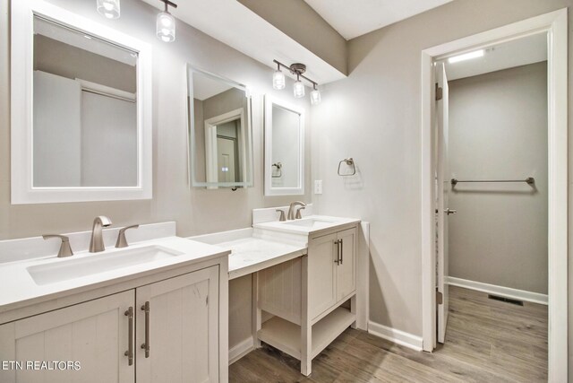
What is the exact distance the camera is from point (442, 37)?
178 cm

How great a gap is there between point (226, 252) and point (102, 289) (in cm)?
48

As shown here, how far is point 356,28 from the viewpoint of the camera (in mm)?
2076

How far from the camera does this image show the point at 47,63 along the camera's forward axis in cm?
108

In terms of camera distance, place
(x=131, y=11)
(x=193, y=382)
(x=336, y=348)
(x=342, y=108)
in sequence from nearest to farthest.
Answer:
(x=193, y=382) → (x=131, y=11) → (x=336, y=348) → (x=342, y=108)

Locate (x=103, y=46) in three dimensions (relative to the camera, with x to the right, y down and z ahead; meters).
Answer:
(-0.88, -0.69, 1.23)

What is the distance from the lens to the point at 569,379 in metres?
1.39

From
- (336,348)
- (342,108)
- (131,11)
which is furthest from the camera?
(342,108)

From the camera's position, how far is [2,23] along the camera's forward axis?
3.22 ft

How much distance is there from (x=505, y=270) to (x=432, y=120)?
211 centimetres

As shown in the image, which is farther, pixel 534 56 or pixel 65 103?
pixel 534 56

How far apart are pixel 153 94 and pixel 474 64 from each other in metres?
3.00

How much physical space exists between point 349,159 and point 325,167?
27cm

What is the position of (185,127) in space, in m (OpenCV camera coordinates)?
(-0.60, -0.38, 1.54)

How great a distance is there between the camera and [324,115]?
245cm

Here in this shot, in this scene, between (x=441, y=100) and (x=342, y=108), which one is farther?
(x=342, y=108)

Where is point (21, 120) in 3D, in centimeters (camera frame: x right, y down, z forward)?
(-105, -28, 101)

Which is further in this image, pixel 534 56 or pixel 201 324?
pixel 534 56

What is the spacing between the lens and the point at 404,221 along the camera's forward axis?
196 centimetres

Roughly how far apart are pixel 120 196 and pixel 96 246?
0.26 metres

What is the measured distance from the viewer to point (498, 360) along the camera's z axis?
1.77 m

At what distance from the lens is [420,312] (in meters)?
1.89

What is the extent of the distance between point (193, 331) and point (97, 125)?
1040mm
